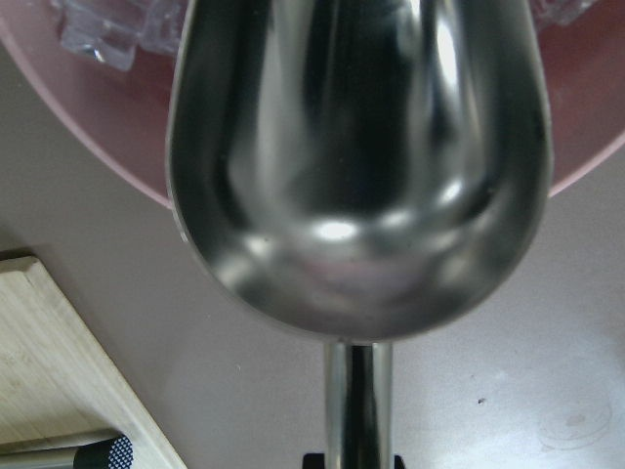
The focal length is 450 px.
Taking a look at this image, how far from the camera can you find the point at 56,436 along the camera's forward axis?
1.212 feet

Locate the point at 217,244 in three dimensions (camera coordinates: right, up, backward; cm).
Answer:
(-2.4, -0.3, -11.0)

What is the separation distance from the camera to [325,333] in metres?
0.11

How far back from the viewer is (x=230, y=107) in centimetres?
10.2

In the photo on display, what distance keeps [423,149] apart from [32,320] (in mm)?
296

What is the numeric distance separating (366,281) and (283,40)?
2.21 inches

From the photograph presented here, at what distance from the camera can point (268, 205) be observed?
105mm

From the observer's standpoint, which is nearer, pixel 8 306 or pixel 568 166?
pixel 568 166

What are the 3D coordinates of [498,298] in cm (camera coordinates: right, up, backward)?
(12.3, -4.4, -30.2)

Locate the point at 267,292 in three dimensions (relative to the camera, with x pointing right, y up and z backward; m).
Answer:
(-0.011, -0.015, -0.111)

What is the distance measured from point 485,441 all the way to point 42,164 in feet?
1.31

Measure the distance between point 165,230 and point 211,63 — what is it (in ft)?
0.62

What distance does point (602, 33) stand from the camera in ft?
0.52

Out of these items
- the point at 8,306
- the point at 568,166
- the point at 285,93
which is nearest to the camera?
the point at 285,93

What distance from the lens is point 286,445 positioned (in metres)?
0.40

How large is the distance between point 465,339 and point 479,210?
241 mm

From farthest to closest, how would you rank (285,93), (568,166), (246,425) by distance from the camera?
(246,425)
(568,166)
(285,93)

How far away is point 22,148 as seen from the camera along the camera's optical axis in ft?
0.81

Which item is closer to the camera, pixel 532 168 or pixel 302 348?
pixel 532 168

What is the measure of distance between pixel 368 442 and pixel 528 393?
1.000 feet

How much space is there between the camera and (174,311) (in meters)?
0.31

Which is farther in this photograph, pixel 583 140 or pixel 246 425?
pixel 246 425

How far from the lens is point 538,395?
0.36 m
